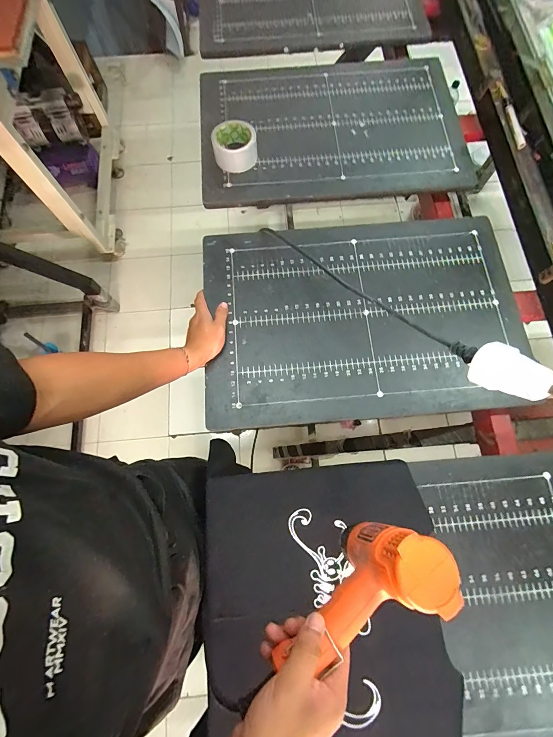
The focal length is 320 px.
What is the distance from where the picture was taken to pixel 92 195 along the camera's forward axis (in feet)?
6.527

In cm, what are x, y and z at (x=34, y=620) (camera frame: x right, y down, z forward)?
(-16.8, 17.5, 21.9)

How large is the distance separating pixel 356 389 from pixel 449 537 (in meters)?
0.272

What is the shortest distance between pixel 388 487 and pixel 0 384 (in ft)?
1.683

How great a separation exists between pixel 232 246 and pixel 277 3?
2.755 ft

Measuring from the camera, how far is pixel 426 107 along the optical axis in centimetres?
76.2

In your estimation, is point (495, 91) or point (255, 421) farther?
point (495, 91)

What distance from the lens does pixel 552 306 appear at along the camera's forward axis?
2.016ft

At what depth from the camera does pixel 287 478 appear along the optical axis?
20.77 inches

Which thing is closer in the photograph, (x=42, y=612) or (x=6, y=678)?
(x=6, y=678)

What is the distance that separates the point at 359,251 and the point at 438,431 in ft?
1.429

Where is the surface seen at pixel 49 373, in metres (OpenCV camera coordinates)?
(-0.256, 0.006, 0.357)

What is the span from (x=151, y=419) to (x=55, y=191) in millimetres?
995

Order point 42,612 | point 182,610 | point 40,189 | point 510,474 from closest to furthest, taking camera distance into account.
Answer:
1. point 42,612
2. point 182,610
3. point 510,474
4. point 40,189

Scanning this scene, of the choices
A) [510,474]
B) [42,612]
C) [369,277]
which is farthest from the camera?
[369,277]

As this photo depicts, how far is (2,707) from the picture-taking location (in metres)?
0.184

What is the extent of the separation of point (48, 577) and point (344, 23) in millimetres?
1307

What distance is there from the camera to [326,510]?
0.508 m

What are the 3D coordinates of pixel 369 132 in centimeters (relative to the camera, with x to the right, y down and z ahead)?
(21.9, -55.6, 74.5)

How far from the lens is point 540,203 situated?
0.682 meters

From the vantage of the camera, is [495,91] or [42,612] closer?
[42,612]

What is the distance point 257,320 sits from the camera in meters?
0.601

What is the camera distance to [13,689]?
0.631ft
